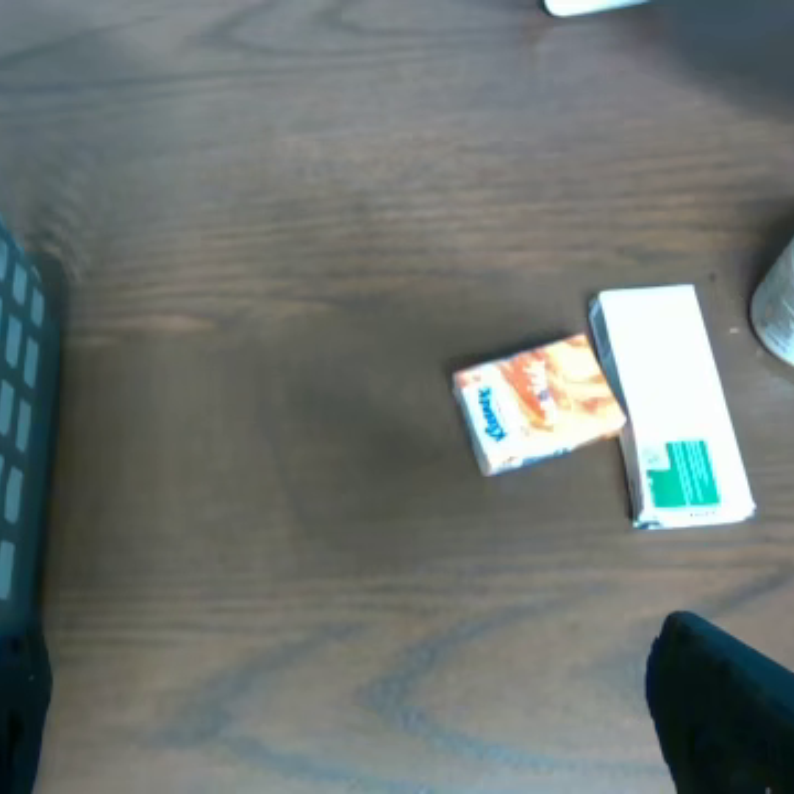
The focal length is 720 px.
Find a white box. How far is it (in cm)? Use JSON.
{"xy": [687, 477], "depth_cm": 34.2}
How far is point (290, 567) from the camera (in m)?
0.371
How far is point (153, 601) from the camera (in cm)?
37.3
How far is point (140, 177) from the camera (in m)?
0.489
